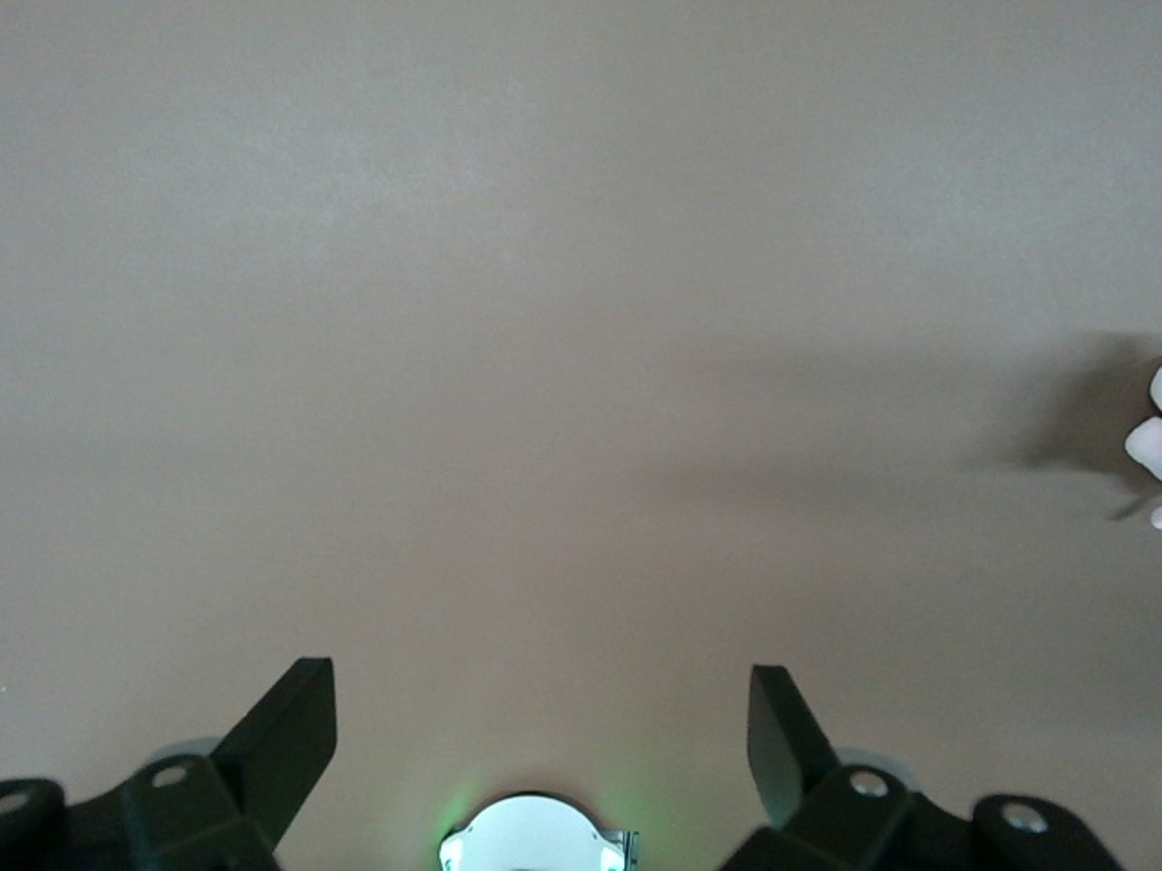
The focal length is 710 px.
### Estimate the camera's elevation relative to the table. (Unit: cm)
56.0

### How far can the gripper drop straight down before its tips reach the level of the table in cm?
41.7

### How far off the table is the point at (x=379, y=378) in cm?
0.0

